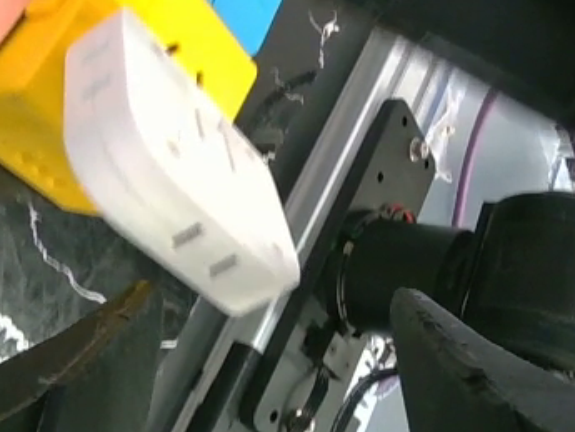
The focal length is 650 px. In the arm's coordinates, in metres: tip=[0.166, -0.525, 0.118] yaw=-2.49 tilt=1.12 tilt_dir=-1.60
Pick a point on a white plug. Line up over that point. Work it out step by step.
White plug: pixel (167, 169)
Spot straight below the gripper: (29, 253)
Gap right in the picture ≈ -0.033 m (measured parallel to the ground, though from here the point appears right of the landing spot)
Gap up in the picture ≈ 0.030 m
Picture right, in the arm's axes = (cos(yaw), sin(yaw)) = (cos(-2.49), sin(-2.49)) = (-0.795, -0.606)
Picture up, in the arm's axes = (-sin(yaw), cos(yaw)) = (0.606, -0.795)
Move = gap right · picture right + gap up · picture up = -0.033 · (-0.795, -0.606) + 0.030 · (0.606, -0.795) = (0.044, -0.004) m
Target = tip + move = (0.166, -0.525) + (0.044, -0.004) = (0.210, -0.529) m
Distance to move = √(0.044² + (-0.004)²) = 0.044 m
Lined up already (within 0.02 m)? 0.044 ≥ 0.02, so no
